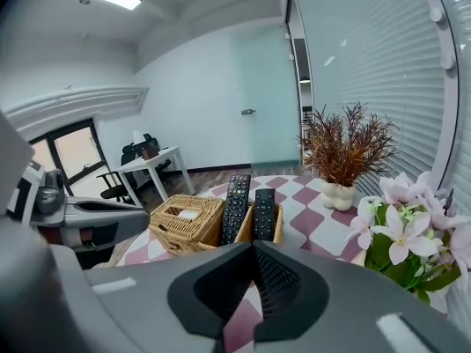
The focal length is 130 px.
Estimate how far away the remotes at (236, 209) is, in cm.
28.8
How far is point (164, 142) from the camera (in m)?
2.52
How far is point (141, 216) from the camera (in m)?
0.13
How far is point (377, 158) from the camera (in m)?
0.22
